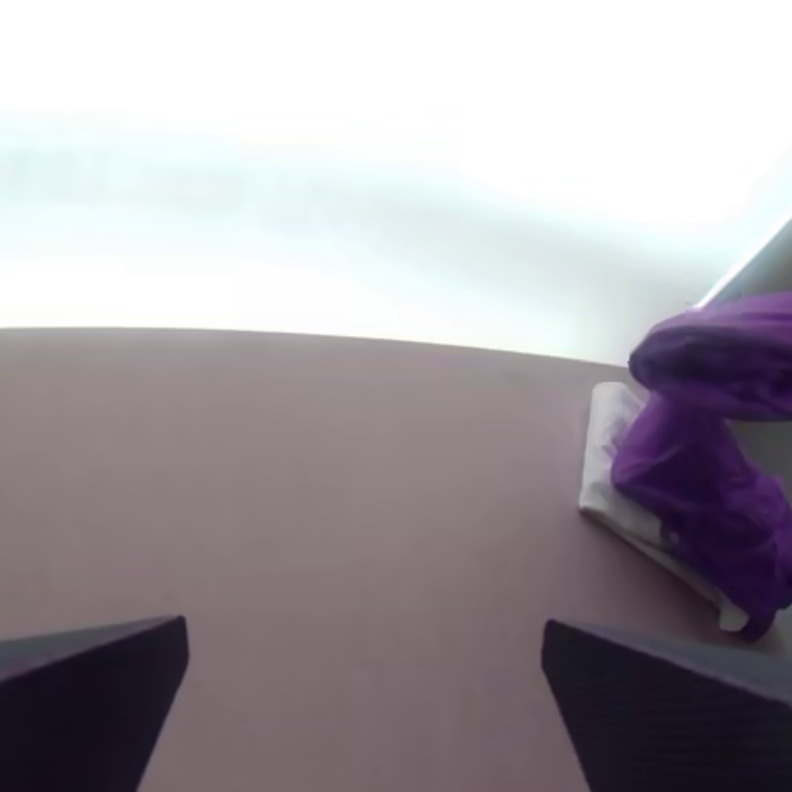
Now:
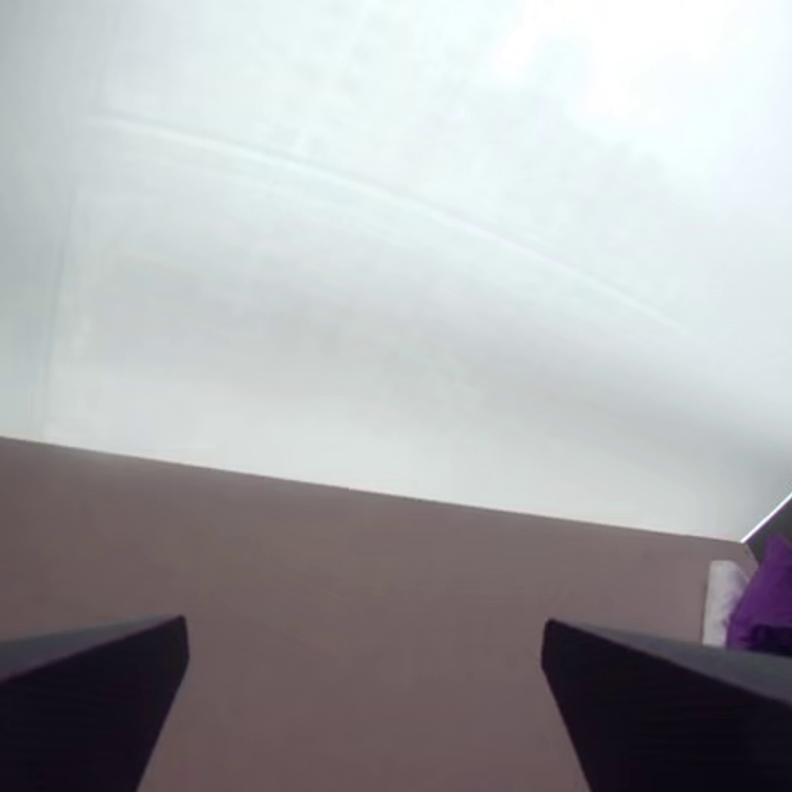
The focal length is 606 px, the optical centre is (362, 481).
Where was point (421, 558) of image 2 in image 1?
[253, 393]
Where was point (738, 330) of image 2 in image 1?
[612, 143]
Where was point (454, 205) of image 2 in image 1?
[265, 17]
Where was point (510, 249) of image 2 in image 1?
[335, 58]
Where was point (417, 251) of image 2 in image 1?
[228, 69]
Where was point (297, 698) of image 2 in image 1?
[114, 561]
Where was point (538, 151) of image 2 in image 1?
out of view
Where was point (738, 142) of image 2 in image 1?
out of view
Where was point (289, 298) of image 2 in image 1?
[93, 138]
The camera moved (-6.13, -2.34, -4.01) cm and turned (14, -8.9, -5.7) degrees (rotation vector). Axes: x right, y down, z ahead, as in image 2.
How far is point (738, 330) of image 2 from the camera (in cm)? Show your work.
Same point in image 1: (612, 143)
Lens distortion: too large to triangulate
Depth by eye: about 66.0 cm
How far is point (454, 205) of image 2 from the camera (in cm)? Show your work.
Same point in image 1: (265, 17)
Lens distortion: too large to triangulate
Depth by eye: about 48.7 cm
